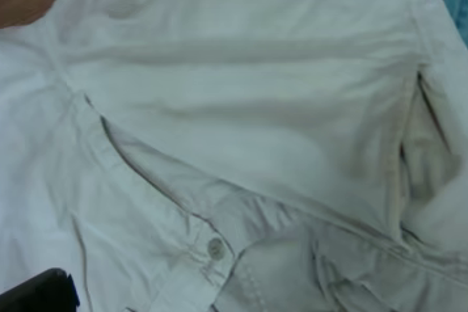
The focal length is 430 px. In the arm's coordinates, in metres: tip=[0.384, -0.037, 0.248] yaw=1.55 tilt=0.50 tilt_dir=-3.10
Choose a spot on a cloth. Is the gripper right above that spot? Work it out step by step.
Cloth: pixel (211, 143)
Spot straight below the gripper: (283, 202)
Error right in the picture ~ -0.061 m
Error up in the picture ~ 0.048 m
Picture right, in the arm's axes = (cos(yaw), sin(yaw)) = (cos(1.55), sin(1.55)) = (0.021, 1.000)
Picture up, in the arm's axes = (-sin(yaw), cos(yaw)) = (-1.000, 0.021)
Move = error right * picture right + error up * picture up = -0.061 * (0.021, 1.000) + 0.048 * (-1.000, 0.021) = (-0.049, -0.060) m
Target = tip + move = (0.384, -0.037) + (-0.049, -0.060) = (0.335, -0.097) m
Distance to move = sqrt((-0.049)**2 + (-0.060)**2) = 0.077 m
Lined up (within 0.02 m)? 0.077 >= 0.02, so no
